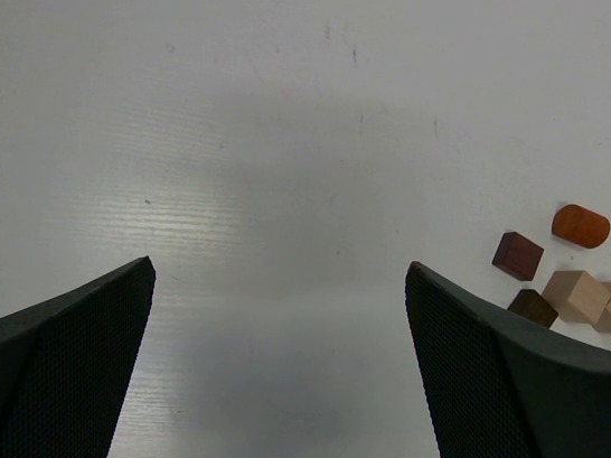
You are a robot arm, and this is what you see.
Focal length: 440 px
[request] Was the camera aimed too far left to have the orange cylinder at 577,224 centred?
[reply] Yes.
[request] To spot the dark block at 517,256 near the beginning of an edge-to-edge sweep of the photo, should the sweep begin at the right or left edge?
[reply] Right.
